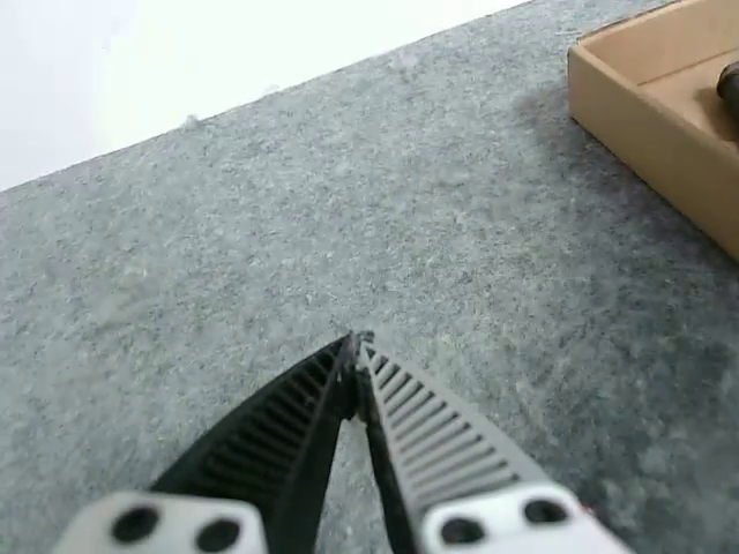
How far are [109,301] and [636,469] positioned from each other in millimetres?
258

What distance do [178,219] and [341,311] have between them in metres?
0.137

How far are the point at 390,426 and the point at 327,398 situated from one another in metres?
0.018

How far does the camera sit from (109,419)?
0.758 feet

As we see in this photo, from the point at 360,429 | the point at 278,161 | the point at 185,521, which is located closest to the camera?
the point at 185,521

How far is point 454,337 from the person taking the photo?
0.217 m

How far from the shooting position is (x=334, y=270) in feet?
0.847

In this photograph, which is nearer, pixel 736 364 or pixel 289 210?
pixel 736 364

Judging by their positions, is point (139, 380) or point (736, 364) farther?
point (139, 380)

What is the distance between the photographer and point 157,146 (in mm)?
379

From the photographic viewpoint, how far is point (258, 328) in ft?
0.804

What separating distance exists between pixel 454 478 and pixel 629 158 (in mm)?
221

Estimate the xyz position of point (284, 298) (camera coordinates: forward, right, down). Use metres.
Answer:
(0.254, -0.042, 0.010)

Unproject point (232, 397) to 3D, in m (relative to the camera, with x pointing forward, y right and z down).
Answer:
(0.223, -0.059, 0.051)

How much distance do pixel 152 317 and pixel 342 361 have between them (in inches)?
7.02

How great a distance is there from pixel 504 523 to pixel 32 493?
0.721ft

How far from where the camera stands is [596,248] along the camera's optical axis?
0.755 feet

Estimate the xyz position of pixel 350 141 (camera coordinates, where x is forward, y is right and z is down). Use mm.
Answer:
(328, -12, -86)

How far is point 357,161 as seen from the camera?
313 millimetres

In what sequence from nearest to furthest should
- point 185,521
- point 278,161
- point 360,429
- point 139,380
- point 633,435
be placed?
point 185,521 < point 633,435 < point 360,429 < point 139,380 < point 278,161

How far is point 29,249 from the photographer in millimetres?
330

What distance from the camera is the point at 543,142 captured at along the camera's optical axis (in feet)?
0.936

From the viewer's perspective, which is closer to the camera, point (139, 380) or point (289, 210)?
point (139, 380)
